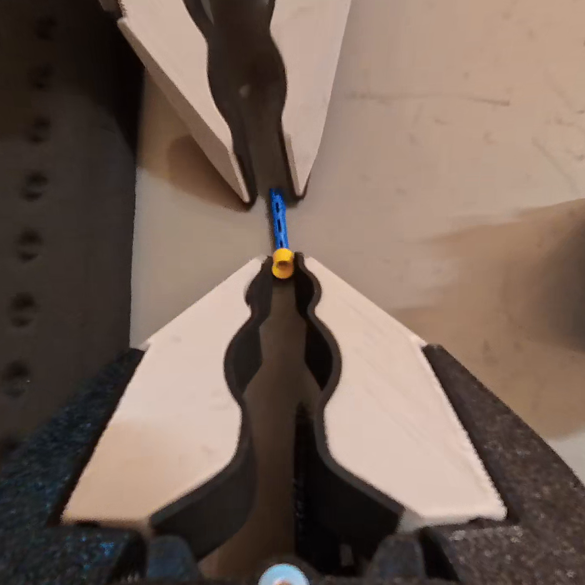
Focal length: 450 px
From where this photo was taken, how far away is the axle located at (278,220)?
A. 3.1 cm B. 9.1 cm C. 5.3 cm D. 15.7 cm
D.
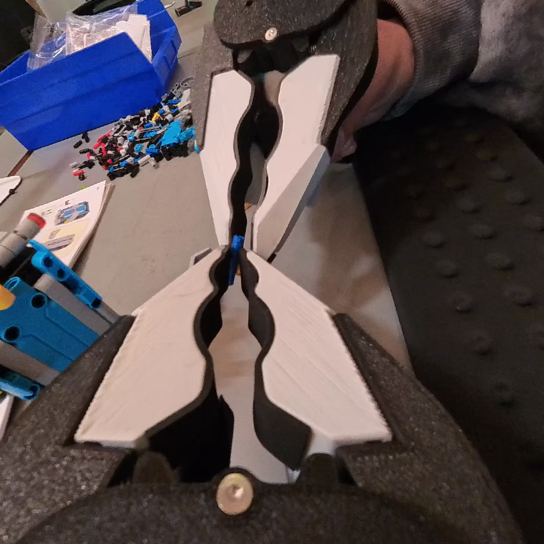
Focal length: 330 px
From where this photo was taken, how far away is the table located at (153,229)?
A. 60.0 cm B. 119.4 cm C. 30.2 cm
C.
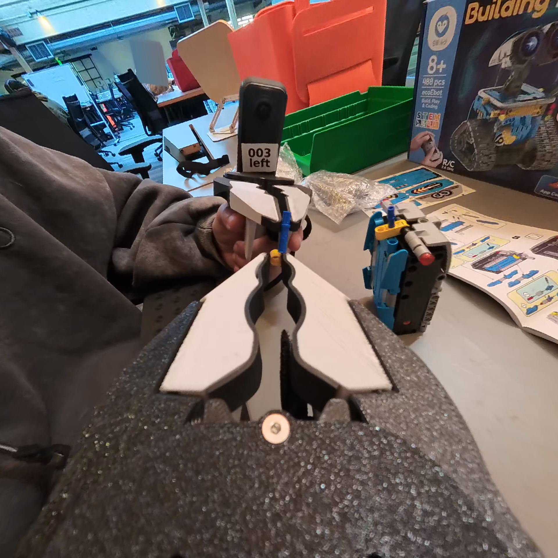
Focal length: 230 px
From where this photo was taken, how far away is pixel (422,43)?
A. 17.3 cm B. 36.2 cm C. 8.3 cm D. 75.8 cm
B.
